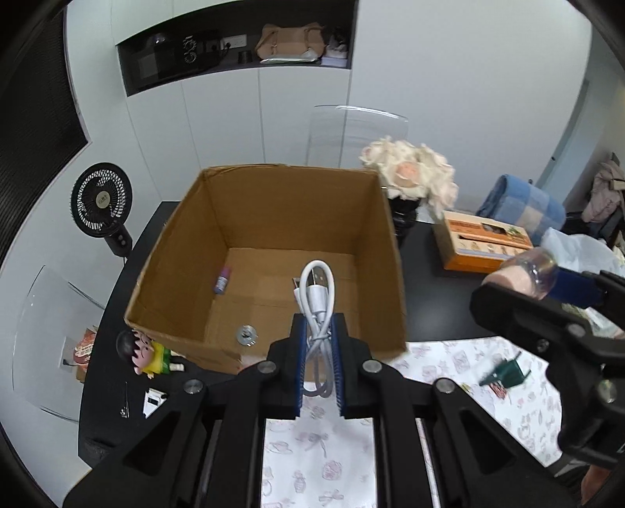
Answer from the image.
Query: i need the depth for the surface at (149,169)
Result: Roughly 1.238 m from the viewpoint.
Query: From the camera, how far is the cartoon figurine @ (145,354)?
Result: About 0.292 m from the camera.
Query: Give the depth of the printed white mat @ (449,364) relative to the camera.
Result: Maybe 0.385 m.
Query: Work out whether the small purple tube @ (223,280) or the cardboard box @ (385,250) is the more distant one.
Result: Probably the small purple tube.
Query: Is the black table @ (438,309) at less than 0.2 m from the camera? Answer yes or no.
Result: No
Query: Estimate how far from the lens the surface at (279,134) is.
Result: The camera is 1.118 m from the surface at (279,134).
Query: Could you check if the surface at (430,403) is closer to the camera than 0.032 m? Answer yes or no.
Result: No
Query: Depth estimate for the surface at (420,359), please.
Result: 0.393 m, roughly.
